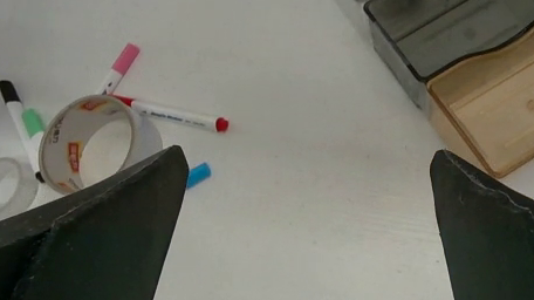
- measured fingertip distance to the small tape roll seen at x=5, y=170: 39 centimetres.
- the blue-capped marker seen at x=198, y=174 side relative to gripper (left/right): Left.
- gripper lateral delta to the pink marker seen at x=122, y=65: Left: 19 centimetres.
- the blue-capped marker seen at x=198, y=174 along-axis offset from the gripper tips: 12 centimetres.
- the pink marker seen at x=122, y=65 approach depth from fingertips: 22 centimetres.
